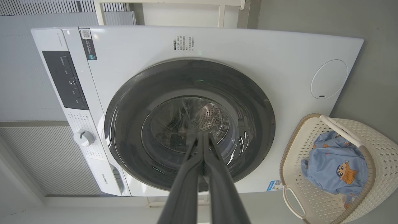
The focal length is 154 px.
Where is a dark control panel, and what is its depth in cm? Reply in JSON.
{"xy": [66, 81], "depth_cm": 36.5}
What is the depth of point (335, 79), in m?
0.40
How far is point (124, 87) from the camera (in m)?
0.35
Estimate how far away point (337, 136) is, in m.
0.40
